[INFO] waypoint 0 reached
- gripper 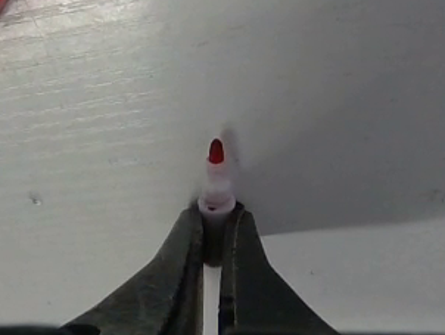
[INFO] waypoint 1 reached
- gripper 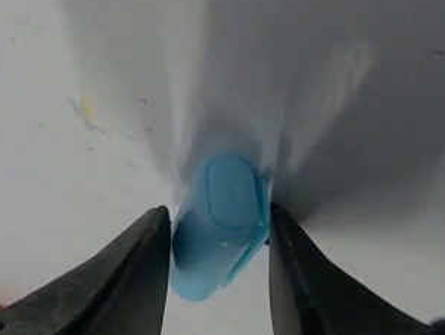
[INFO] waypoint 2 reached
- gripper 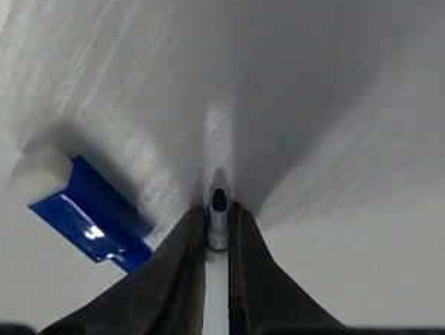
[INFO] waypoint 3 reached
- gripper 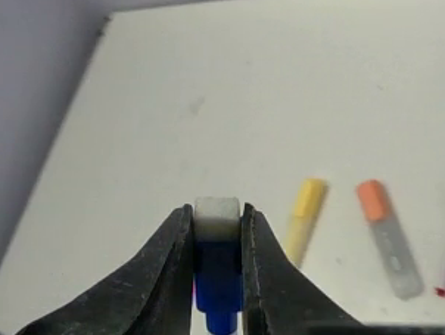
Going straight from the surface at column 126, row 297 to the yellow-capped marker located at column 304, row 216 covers 50.6 cm.
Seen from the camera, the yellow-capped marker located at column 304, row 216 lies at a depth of 58.6 cm.
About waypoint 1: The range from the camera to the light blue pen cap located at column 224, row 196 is 13.3 cm.
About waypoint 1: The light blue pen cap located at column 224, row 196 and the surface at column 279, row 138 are 1.9 cm apart.
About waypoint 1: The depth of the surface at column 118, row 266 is 10.4 cm.
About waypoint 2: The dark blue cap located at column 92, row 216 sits 13.3 cm from the camera.
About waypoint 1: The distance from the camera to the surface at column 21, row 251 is 24.6 cm.
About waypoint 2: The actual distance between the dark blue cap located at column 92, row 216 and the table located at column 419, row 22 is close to 8.2 cm.
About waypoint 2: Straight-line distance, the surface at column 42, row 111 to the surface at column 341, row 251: 8.7 cm.
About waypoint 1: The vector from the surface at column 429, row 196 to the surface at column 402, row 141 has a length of 1.6 cm.
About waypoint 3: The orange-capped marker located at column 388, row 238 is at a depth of 53.1 cm.
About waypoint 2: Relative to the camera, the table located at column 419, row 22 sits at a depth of 11.4 cm.
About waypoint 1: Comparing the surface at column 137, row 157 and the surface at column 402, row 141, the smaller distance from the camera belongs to the surface at column 402, row 141.
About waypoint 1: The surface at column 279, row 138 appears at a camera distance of 12.6 cm.
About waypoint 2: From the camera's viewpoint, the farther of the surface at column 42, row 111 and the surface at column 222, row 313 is the surface at column 42, row 111.
